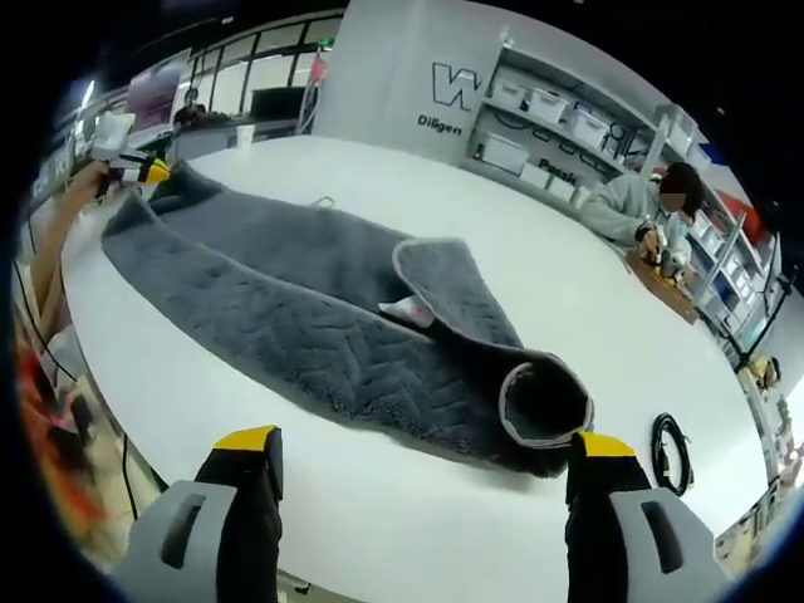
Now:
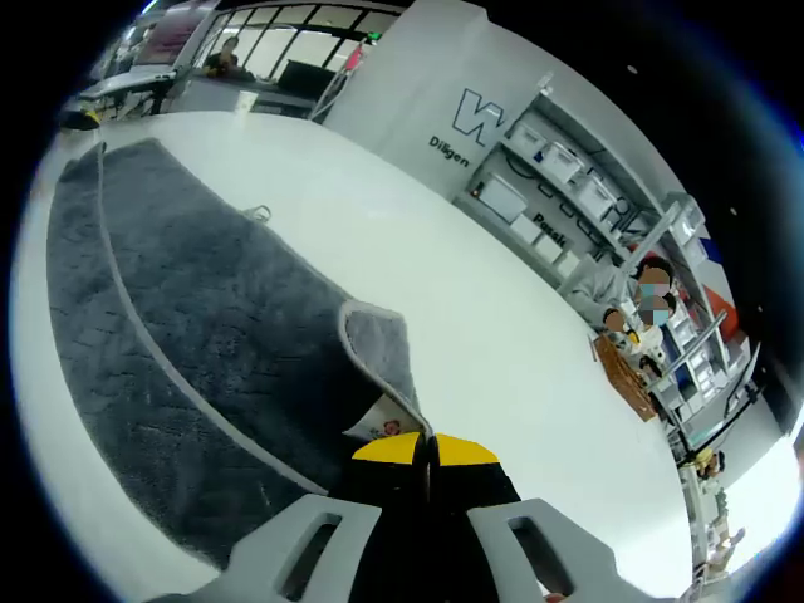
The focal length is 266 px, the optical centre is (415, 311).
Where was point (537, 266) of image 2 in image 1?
[555, 206]
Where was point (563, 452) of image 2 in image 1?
[618, 333]
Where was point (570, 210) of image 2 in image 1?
[570, 147]
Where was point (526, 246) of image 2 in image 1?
[540, 191]
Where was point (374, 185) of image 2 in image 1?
[394, 168]
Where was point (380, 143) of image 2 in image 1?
[372, 137]
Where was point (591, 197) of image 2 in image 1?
[585, 131]
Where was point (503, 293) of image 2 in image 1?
[531, 227]
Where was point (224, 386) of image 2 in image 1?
[363, 299]
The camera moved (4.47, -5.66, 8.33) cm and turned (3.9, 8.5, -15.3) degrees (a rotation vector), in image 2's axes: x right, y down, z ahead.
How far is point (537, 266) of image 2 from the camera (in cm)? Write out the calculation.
Match in image 1: (555, 206)
Lens distortion: too large to triangulate
Estimated depth ≈ 226.7 cm
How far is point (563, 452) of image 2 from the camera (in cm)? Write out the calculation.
Match in image 1: (618, 333)
Lens distortion: too large to triangulate
Estimated depth ≈ 28.0 cm
